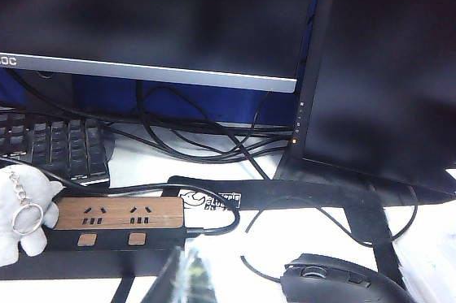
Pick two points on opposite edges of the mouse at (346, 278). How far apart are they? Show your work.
Real size ≈ 9.0 cm
Edges: (280, 278), (389, 278)
Apparent size = 389 - 280 = 109 px
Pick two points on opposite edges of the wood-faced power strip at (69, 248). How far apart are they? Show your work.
Real size ≈ 7.7 cm
Edges: (69, 196), (70, 278)
Apparent size = √((70 - 69)² + (278 - 196)²) = 82 px
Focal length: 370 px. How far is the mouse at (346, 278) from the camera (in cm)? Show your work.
Depth = focal length × real size / apparent size = 370 × 9.0 / 109 = 30.6 cm
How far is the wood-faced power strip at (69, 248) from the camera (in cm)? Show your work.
Depth = focal length × real size / apparent size = 370 × 7.7 / 82 = 34.7 cm
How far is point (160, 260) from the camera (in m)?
0.324
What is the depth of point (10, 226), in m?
0.286
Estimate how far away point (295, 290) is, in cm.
30.9
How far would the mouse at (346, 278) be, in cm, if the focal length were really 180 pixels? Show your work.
Depth = focal length × real size / apparent size = 180 × 9.0 / 109 = 14.9 cm
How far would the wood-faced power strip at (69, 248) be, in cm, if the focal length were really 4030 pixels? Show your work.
Depth = focal length × real size / apparent size = 4030 × 7.7 / 82 = 378.4 cm
